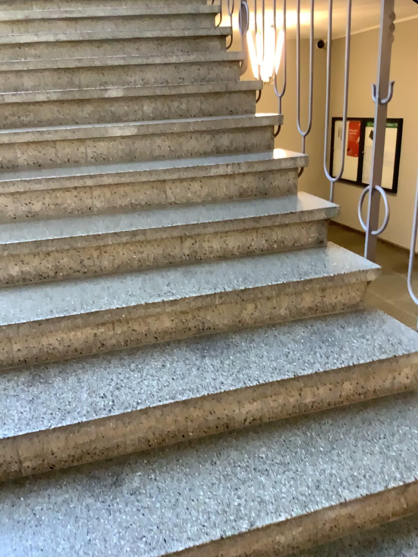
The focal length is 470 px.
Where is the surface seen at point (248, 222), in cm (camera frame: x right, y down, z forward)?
(15, -19, 179)

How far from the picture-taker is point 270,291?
160 centimetres

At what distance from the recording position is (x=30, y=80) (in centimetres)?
249

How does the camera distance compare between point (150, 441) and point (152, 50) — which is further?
point (152, 50)

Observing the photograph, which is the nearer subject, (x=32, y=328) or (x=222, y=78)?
(x=32, y=328)

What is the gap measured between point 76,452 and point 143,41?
90.8 inches

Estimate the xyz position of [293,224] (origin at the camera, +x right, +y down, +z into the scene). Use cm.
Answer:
(34, -19, 184)

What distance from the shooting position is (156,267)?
1766 millimetres

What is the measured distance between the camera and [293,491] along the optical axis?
1.15 metres

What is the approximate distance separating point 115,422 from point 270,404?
0.45 m

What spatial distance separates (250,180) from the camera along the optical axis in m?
2.05

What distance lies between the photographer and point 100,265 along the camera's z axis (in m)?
1.72

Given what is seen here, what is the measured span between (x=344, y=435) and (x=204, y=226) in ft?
2.86

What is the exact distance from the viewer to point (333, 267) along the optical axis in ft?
5.49

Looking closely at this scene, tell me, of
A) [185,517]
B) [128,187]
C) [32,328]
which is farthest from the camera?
[128,187]

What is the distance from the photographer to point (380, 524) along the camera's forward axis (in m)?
1.23

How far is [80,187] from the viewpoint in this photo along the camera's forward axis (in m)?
1.90

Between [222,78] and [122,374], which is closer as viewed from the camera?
[122,374]

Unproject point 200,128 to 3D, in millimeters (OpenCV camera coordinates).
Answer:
(-37, -695, 2250)

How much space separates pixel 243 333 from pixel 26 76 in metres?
1.91

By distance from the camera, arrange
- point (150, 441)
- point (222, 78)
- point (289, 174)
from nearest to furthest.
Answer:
point (150, 441), point (289, 174), point (222, 78)

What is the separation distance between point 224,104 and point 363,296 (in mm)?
1332

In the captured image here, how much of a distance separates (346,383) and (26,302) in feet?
3.43
